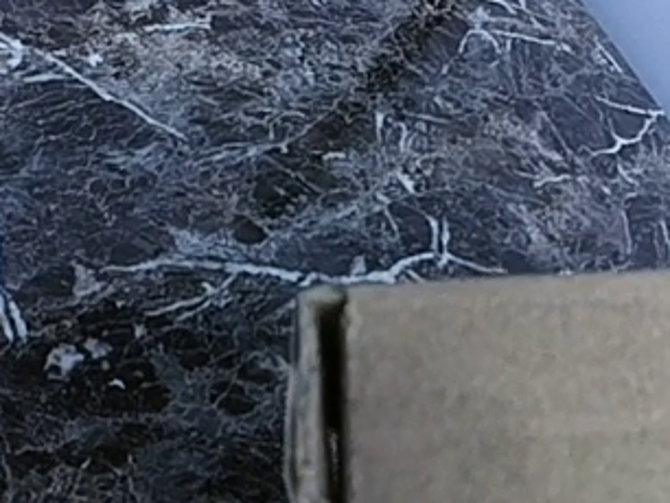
Depth estimate for pixel (x=213, y=335), please. Answer: 310mm
Tell me how far into the scene pixel (x=220, y=112) sits, measured from the camera. Answer: 378mm
Please tell me whether pixel (x=344, y=206) or pixel (x=241, y=259) is farther from the camera. Answer: pixel (x=344, y=206)
